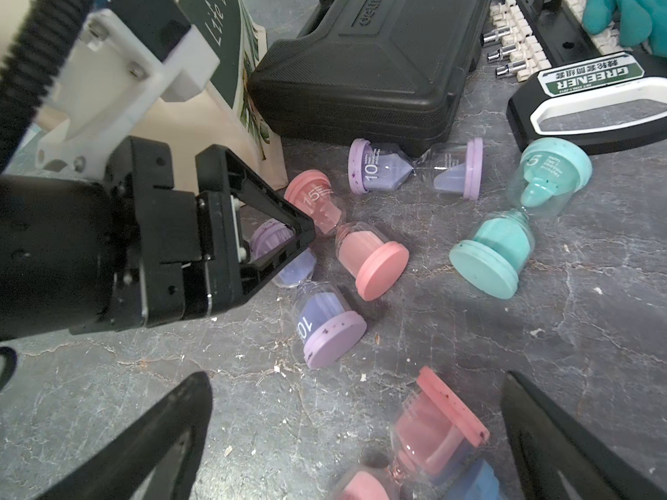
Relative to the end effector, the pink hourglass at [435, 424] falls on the right.
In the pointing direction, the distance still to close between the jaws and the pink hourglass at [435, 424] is 0.030 m.
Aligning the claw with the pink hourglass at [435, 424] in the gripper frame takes 0.038 m right and 0.061 m down.
